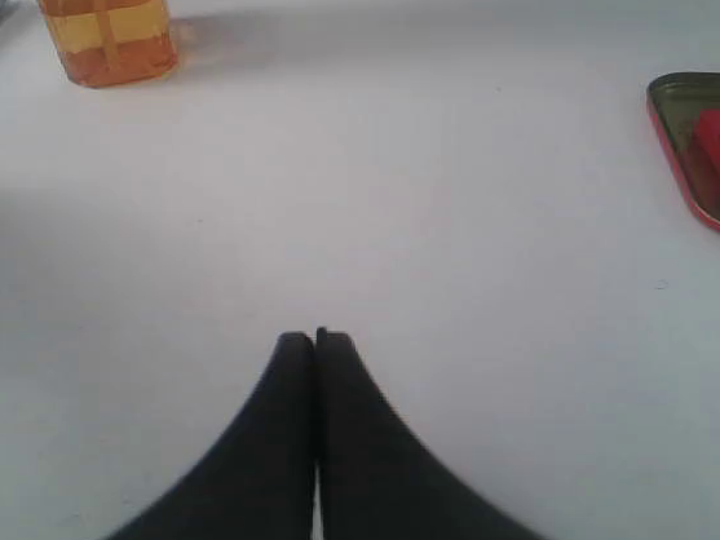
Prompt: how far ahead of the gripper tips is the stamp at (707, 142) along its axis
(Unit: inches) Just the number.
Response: 9.0

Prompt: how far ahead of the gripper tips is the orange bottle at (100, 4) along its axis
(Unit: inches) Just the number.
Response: 12.0

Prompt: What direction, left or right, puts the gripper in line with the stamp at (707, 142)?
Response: right

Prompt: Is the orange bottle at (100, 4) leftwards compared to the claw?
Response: yes

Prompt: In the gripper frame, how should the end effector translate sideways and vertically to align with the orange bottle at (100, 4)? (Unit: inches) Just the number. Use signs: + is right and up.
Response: (-4.9, 2.0)

